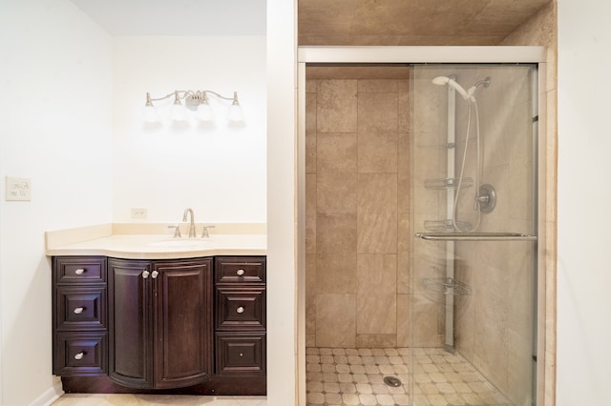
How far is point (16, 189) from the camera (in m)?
1.54
